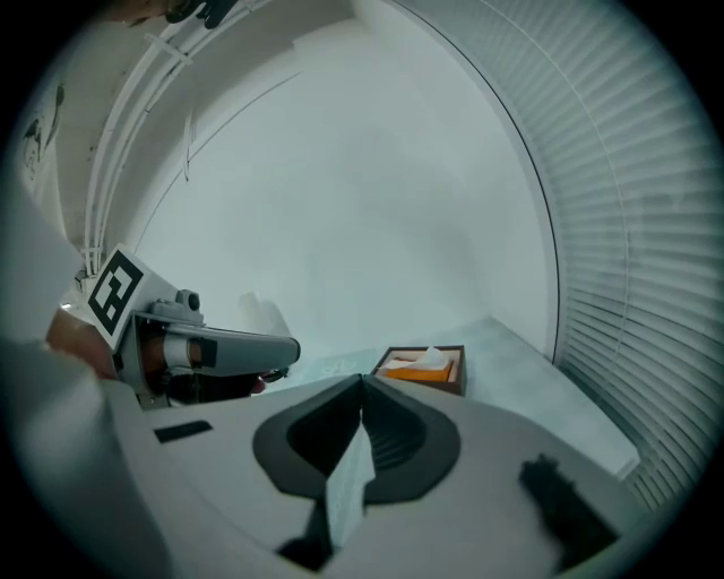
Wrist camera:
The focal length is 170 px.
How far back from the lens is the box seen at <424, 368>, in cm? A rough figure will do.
34 centimetres
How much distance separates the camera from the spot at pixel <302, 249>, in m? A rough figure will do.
0.64 metres
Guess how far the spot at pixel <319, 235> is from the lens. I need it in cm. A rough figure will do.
62 centimetres
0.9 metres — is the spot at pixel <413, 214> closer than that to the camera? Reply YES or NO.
YES
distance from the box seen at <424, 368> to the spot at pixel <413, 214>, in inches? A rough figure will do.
19 inches
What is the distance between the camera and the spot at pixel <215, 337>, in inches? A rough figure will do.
4 inches
